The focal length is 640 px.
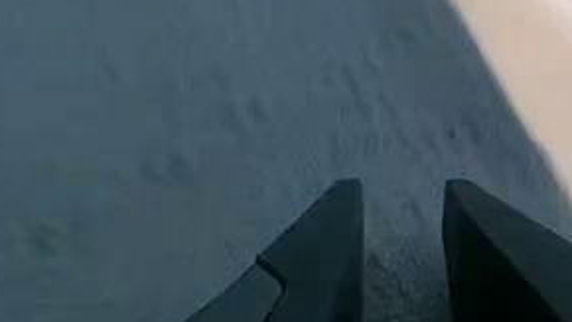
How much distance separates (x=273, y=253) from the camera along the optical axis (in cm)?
7.7

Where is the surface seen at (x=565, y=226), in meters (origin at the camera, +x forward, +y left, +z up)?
(0.144, -0.065, -0.015)

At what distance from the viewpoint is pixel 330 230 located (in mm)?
83

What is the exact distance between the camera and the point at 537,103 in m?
0.168

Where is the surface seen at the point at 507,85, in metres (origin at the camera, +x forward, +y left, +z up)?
(0.170, -0.061, 0.020)

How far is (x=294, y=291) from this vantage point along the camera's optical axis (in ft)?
0.222

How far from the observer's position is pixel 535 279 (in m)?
0.069

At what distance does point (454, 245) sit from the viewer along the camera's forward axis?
0.097 metres

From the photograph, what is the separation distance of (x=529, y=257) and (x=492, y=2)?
0.137 m

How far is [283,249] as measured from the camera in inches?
3.07

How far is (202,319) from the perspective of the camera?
0.209 ft

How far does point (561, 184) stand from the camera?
0.151 m

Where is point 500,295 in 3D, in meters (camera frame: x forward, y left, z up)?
(0.077, -0.026, -0.016)
